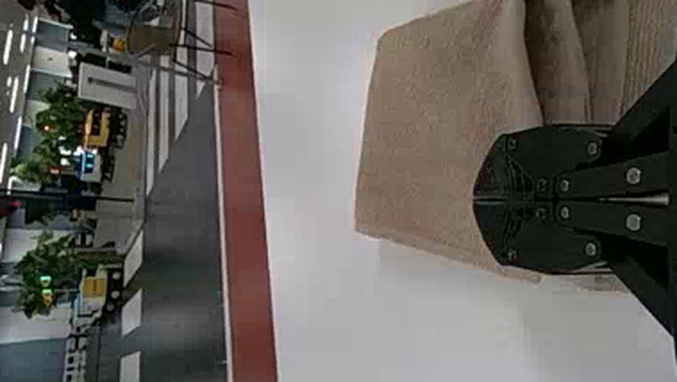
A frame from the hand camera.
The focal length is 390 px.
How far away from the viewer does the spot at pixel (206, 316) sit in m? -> roughly 3.32 m
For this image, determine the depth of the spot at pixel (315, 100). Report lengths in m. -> roughly 0.50 m
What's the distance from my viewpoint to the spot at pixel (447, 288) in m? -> roughly 0.30 m
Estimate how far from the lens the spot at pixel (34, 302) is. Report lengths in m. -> roughly 8.40 m
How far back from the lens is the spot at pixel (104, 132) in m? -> roughly 8.09 m
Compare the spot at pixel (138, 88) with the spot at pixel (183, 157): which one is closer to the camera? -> the spot at pixel (183, 157)
